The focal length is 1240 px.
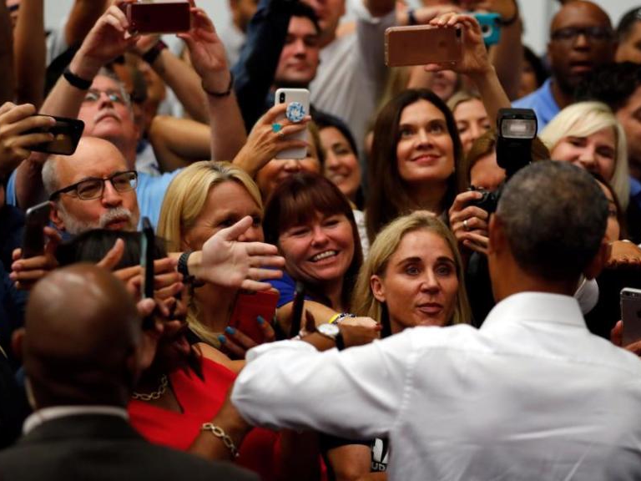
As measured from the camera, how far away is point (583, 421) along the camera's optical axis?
2.28 m

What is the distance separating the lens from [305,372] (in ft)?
7.48

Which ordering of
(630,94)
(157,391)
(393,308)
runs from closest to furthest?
(157,391)
(393,308)
(630,94)

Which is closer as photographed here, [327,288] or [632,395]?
[632,395]

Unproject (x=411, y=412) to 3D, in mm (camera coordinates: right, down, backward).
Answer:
(167, 318, -2293)

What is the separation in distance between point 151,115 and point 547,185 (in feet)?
11.6

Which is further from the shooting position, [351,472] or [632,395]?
[351,472]

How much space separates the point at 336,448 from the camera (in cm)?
313

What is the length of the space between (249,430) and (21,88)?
96.2 inches

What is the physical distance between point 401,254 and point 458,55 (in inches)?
28.1

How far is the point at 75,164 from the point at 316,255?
0.79m

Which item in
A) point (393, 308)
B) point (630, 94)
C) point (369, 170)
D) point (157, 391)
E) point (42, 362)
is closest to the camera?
point (42, 362)

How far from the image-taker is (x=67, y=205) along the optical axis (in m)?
3.63

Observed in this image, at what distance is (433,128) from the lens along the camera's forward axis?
4534 mm

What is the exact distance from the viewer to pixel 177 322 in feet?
8.60

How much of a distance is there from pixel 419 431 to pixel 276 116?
1898 millimetres

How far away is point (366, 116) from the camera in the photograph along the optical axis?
598 centimetres

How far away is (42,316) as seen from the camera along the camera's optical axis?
1.97 metres

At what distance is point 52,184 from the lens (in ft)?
12.2

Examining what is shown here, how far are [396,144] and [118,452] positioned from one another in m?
2.76

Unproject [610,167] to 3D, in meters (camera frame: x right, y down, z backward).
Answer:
(1.16, -0.29, -4.94)

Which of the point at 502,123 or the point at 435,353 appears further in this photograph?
the point at 502,123

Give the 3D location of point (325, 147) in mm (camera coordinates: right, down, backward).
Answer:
(18, -373, -4981)
